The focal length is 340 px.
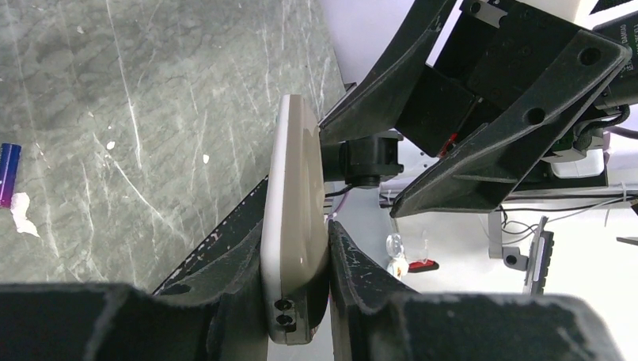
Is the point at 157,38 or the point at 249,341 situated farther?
the point at 157,38

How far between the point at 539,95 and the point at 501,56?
0.042 meters

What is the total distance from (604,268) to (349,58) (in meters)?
0.836

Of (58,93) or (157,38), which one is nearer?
(58,93)

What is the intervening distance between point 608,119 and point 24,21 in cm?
43.9

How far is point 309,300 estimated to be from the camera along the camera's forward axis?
0.101 m

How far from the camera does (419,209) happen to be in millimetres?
176

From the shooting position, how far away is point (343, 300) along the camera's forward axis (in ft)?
0.223

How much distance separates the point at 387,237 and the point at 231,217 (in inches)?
23.21

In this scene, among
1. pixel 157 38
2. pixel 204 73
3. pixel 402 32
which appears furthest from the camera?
pixel 204 73

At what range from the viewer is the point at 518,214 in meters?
0.802

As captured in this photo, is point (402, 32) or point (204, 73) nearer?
point (402, 32)

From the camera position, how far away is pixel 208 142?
39.0cm

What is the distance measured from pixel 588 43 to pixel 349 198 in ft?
1.878

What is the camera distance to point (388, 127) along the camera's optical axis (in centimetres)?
24.1

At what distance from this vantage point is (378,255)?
84.9 centimetres

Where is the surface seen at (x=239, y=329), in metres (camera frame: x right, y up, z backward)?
(-0.017, -0.032, -0.072)

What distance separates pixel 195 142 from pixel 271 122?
0.480 ft

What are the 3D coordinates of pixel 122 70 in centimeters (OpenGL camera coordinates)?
(-17.7, 9.9, -30.7)

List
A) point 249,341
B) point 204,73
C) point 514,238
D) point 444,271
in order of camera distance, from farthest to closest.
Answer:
1. point 444,271
2. point 514,238
3. point 204,73
4. point 249,341

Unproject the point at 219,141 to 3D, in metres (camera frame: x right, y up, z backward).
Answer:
(-0.118, 0.046, -0.405)

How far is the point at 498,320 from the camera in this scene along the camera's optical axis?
0.107 feet

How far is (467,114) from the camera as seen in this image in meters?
0.212
